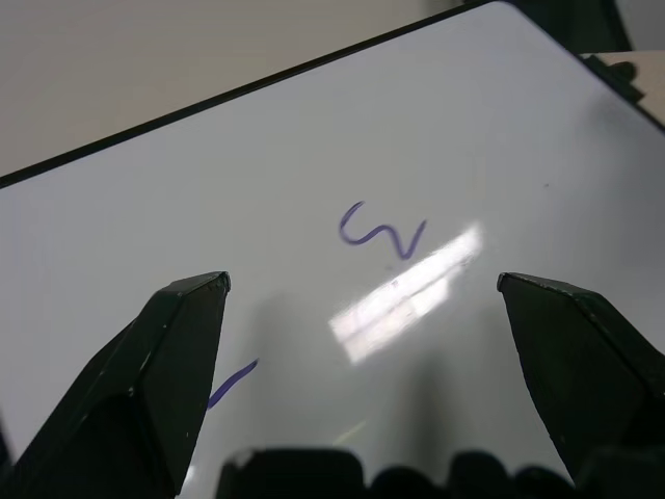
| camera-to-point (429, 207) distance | 169 millimeters |
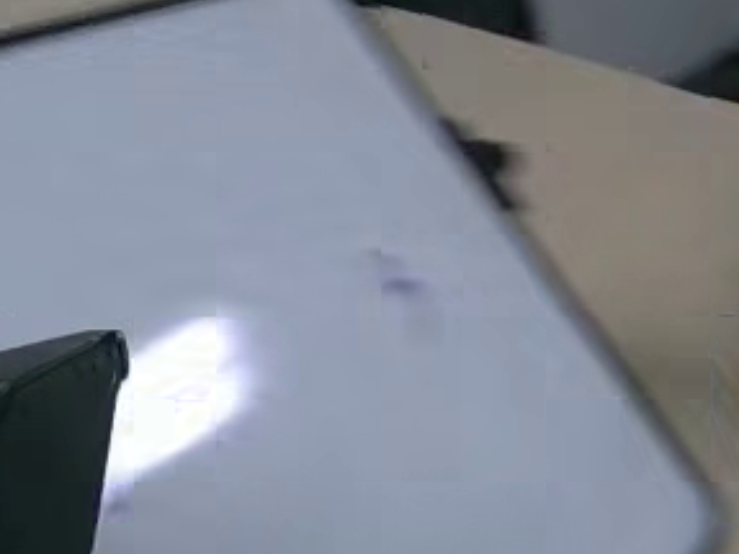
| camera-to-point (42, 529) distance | 80 millimeters |
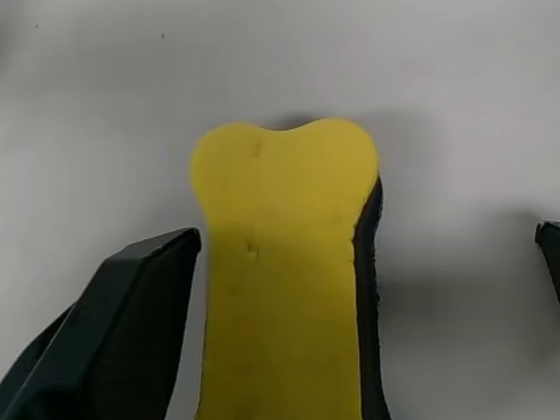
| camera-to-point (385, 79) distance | 114 millimeters |
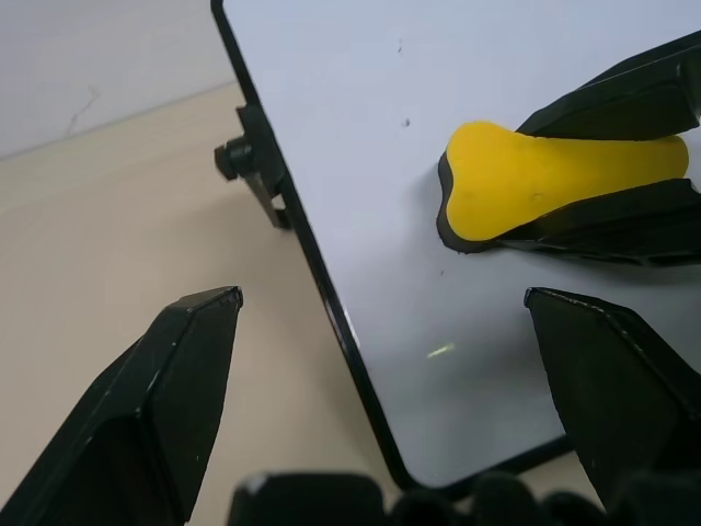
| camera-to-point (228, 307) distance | 96 millimeters |
